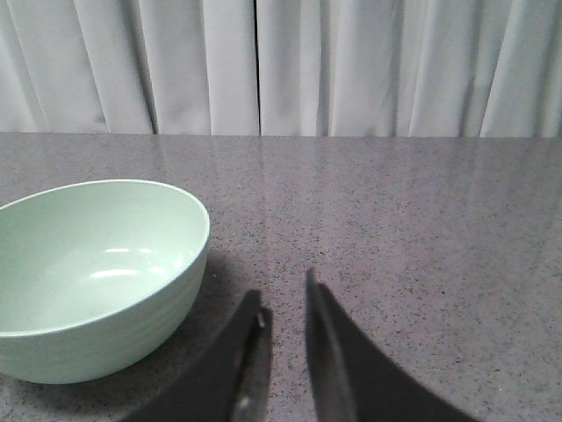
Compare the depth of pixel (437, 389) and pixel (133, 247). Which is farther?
pixel (133, 247)

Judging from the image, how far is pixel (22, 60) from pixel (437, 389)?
809 mm

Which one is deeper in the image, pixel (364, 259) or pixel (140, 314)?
pixel (364, 259)

